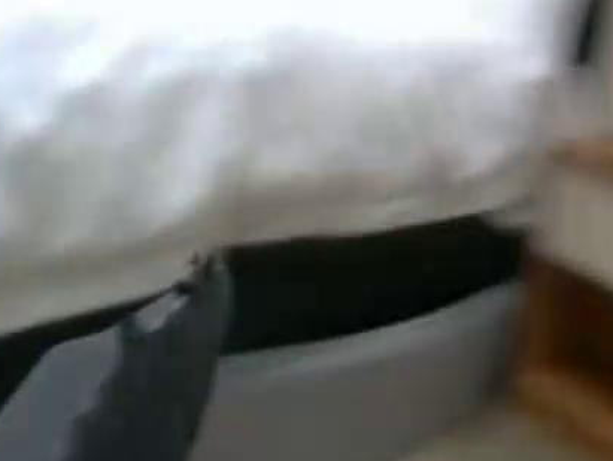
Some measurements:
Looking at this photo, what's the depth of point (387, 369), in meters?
1.168 m
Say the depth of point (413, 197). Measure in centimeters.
115.1 cm
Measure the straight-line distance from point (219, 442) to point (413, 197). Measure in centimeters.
40.4 cm
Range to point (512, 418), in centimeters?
142.8 cm
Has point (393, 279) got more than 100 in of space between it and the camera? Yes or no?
no
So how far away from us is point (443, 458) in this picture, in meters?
1.279 m
